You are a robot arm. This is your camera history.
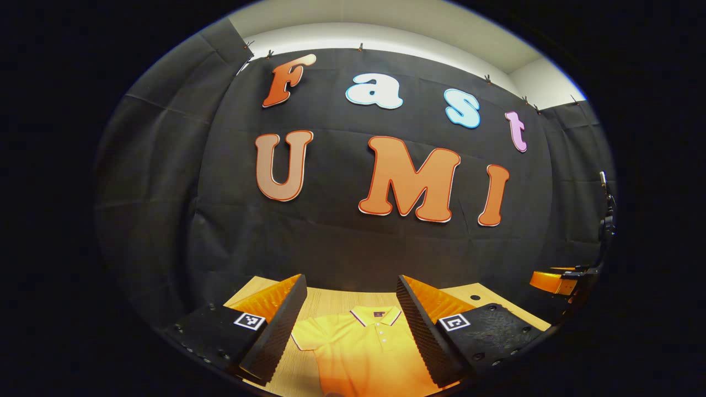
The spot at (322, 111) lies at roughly 63 cm from the camera.
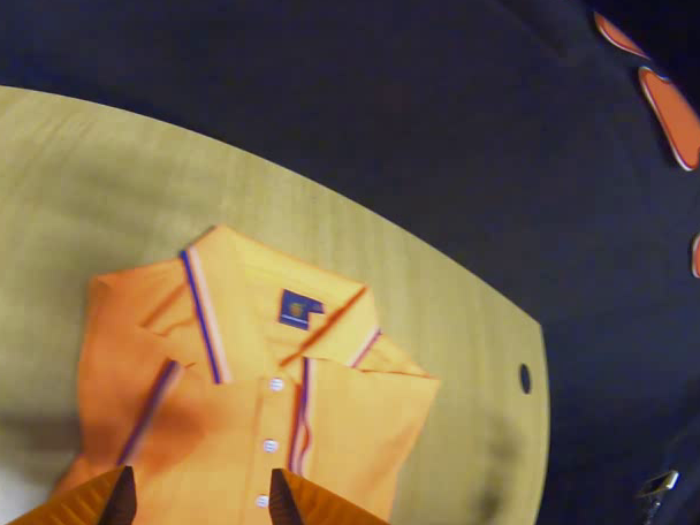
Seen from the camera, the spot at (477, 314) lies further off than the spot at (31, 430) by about 36 cm.
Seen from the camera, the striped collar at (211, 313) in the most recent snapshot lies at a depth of 23 cm.
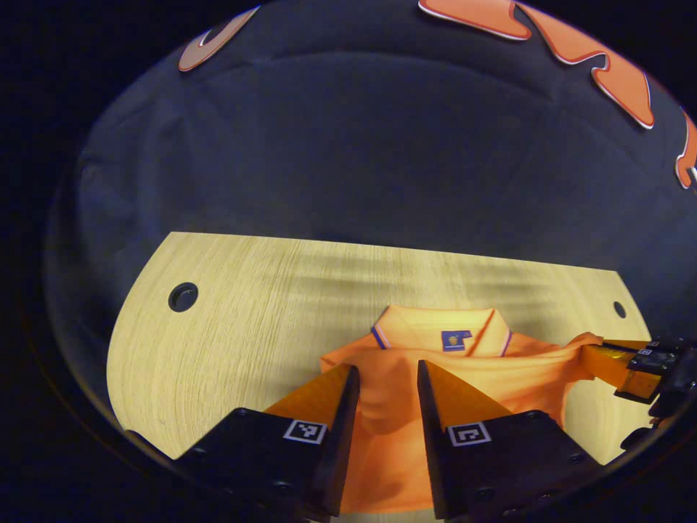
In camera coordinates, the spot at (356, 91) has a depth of 18 cm.
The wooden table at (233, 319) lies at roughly 26 cm from the camera.
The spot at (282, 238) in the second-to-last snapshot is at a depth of 31 cm.
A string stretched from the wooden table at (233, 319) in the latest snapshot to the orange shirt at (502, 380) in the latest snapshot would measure 32 cm.
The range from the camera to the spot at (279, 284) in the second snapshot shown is 28 cm.
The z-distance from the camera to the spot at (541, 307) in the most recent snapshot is 26 cm.
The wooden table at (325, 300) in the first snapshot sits 55 cm from the camera.
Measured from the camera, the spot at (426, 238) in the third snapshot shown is 32 cm away.
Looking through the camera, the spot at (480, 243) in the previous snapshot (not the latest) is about 46 cm away.
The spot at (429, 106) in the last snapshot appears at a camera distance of 18 cm.
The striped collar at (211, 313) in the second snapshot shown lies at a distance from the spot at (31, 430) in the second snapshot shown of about 14 cm.
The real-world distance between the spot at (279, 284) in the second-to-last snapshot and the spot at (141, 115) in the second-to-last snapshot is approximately 22 cm.
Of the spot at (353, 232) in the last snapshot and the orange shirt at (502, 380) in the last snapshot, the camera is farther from the spot at (353, 232) in the last snapshot.
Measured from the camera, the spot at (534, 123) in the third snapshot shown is 15 cm away.
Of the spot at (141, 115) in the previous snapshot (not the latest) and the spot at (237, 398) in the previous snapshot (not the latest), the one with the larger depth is the spot at (141, 115) in the previous snapshot (not the latest).
